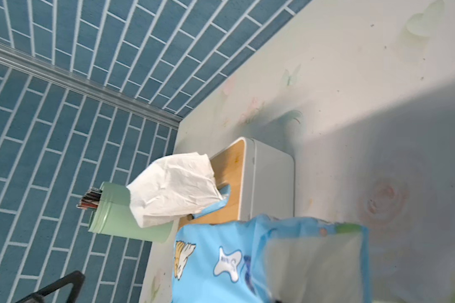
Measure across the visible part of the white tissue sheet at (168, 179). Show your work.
Physical span ≈ 7.1 cm
Edges: (161, 157), (180, 216)
Span in pixels = √((180 - 161)² + (216 - 157)²) = 62 px
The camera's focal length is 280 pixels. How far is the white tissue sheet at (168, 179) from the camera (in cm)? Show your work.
Depth = focal length × physical span / span in pixels = 280 × 7.1 / 62 = 32.1 cm
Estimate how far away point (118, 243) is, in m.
0.779
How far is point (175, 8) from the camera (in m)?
0.541
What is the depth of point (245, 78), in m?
0.569
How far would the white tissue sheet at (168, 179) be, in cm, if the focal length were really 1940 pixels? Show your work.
Depth = focal length × physical span / span in pixels = 1940 × 7.1 / 62 = 222.2 cm
